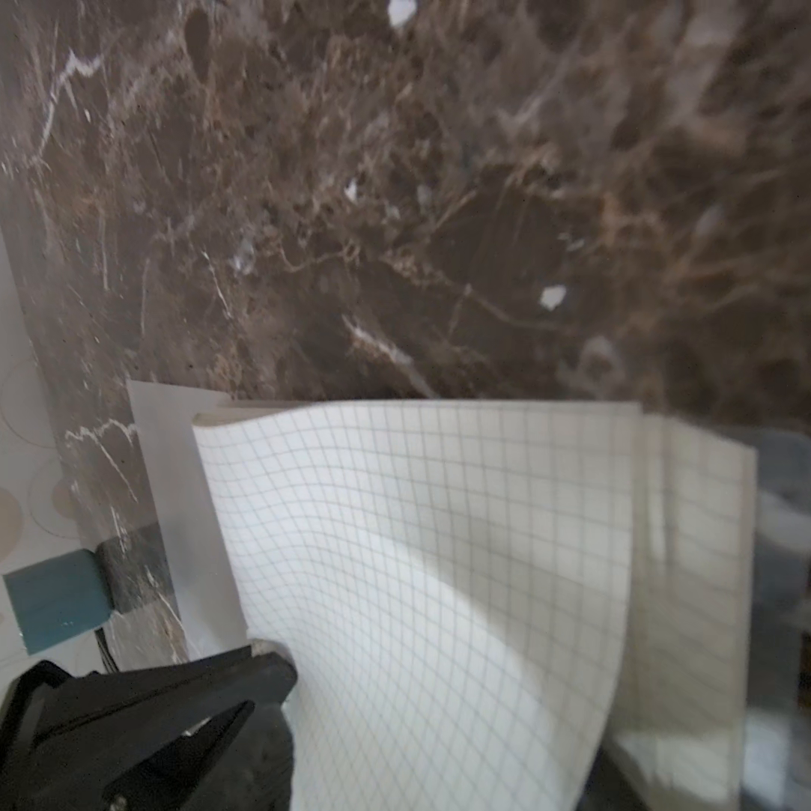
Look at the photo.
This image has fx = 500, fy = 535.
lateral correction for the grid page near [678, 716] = right
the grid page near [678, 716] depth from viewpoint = 7.7 centimeters
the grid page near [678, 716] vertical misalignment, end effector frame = up 1.9 centimeters
